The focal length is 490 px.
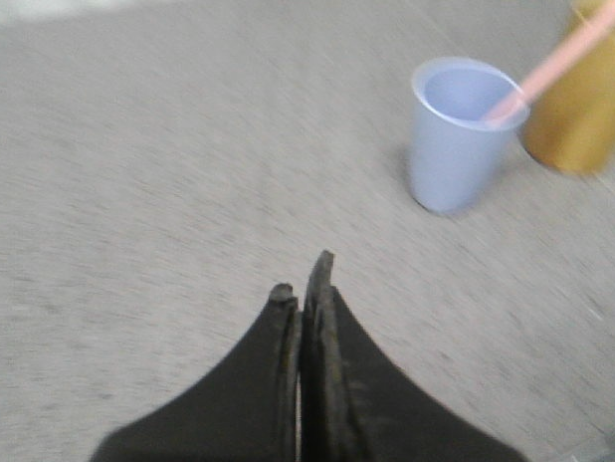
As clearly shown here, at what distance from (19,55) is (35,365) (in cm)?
40.4

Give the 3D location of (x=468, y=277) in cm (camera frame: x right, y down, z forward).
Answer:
(12.5, 3.6, 38.1)

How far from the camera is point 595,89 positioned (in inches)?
15.43

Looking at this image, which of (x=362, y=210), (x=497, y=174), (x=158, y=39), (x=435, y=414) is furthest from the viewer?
(x=158, y=39)

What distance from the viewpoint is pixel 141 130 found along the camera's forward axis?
1.592ft

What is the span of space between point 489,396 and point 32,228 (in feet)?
1.214

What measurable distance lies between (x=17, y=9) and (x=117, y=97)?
0.729ft

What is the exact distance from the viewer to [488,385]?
32.7 cm

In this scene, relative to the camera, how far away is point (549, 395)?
0.324 meters

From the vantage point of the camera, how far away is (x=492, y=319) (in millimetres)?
359

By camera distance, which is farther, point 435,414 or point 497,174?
point 497,174

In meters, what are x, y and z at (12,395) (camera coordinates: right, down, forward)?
(-0.188, 0.105, 0.320)

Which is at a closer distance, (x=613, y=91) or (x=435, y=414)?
(x=435, y=414)

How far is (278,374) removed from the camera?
0.261ft

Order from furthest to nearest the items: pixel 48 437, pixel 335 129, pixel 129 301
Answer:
pixel 335 129, pixel 129 301, pixel 48 437

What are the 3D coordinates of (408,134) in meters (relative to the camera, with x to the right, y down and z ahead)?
(0.102, -0.097, 0.487)

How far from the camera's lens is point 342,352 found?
0.087 metres

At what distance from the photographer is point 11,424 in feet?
1.011

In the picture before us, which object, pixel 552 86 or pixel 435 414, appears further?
pixel 552 86

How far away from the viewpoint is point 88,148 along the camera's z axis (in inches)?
18.39

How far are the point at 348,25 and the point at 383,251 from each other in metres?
0.359

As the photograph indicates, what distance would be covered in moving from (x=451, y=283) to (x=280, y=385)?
322 millimetres

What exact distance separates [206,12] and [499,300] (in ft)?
1.674
